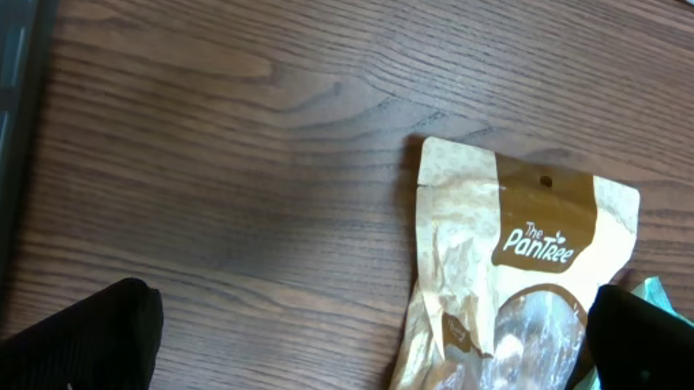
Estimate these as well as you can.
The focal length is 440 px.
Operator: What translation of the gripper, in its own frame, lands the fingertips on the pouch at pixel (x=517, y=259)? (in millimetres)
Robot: Right: 82 mm; down: 88 mm; forward: 119 mm
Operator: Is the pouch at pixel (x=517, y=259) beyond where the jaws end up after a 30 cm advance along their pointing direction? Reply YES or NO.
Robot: NO
